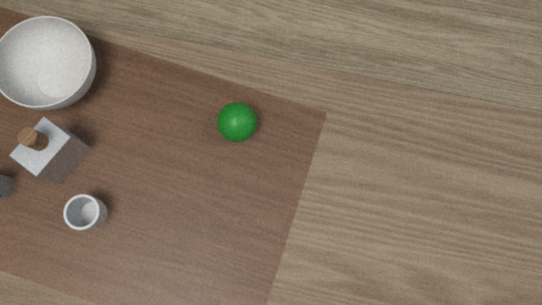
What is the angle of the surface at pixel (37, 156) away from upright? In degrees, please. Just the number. 90
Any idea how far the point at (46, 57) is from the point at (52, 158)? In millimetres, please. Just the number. 188
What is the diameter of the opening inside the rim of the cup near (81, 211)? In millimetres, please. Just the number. 39
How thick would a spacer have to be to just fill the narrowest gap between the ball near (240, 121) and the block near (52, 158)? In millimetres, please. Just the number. 184
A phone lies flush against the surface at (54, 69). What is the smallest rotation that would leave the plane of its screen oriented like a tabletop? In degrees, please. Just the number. 0
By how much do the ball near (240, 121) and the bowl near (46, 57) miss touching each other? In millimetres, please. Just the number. 182
